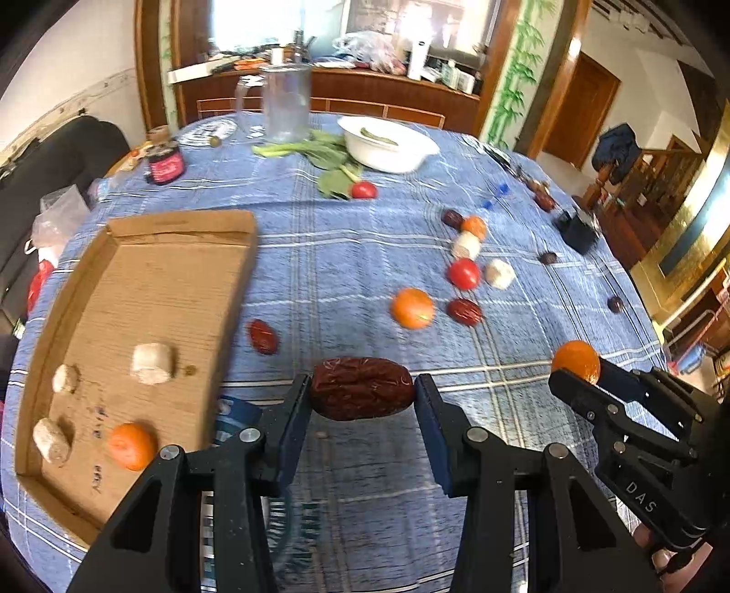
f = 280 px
Input: Could you estimate how far the wrinkled dark-red date at column 362, row 388 is from the camera? [cm]
Output: About 10.5 cm.
Input: i need the depth for the loose orange at column 413, row 308
[cm]
Output: 21.5 cm, roughly.
Input: Taking depth into account, what's the distance between pixel column 297, row 309 and the loose orange at column 413, row 308? [cm]
Output: 9.3 cm or so.
Input: Okay, the shallow cardboard tray at column 182, row 273 versus pixel column 591, row 386: which one's closer to the camera?
Output: Pretty sure it's pixel column 591, row 386.
Input: Need the closer of pixel column 248, row 331 and pixel column 297, row 309 to the camera.
Output: Pixel column 248, row 331.
Input: Camera-to-pixel column 127, row 279 range? [cm]
Output: 21.4 cm.
Input: Okay, pixel column 273, row 292 versus pixel column 449, row 171: which one's closer to the camera?
Output: The closer one is pixel column 273, row 292.
Input: How far is the shallow cardboard tray at column 182, row 273 located from the wrinkled dark-red date at column 362, row 388? [cm]
Output: It comes to 22.2 cm.
